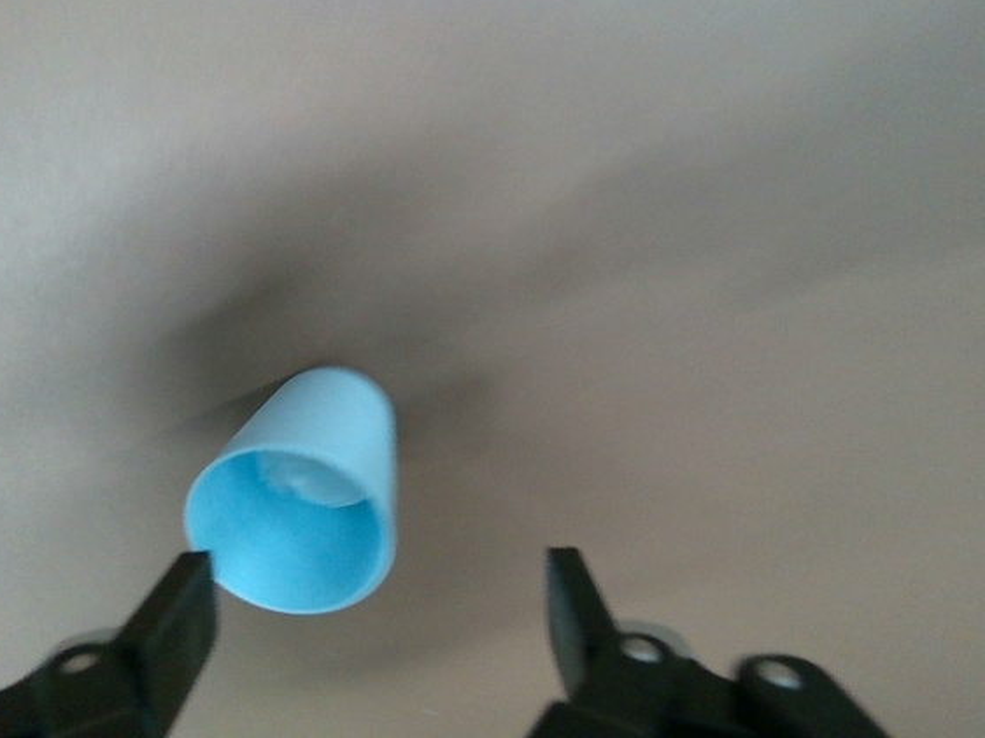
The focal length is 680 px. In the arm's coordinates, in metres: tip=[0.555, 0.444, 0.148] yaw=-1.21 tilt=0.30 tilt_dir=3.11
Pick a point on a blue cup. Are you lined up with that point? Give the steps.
Blue cup: pixel (290, 510)
Where the gripper would land: (437, 334)
Offset right in the image ≈ -0.056 m
Offset up in the image ≈ -0.059 m
Image right, in the arm's axes = (cos(yaw), sin(yaw)) = (cos(-1.21), sin(-1.21)) = (0.353, -0.936)
Image up, in the arm's axes = (-sin(yaw), cos(yaw)) = (0.936, 0.353)
Move = offset right * image right + offset up * image up = -0.056 * (0.353, -0.936) + (-0.059) * (0.936, 0.353) = (-0.075, 0.032) m
New position = tip + move = (0.555, 0.444) + (-0.075, 0.032) = (0.480, 0.476) m
Length of the move = sqrt((-0.075)^2 + 0.032^2) = 0.082 m
Lined up (within 0.02 m)? 0.082 >= 0.02, so no
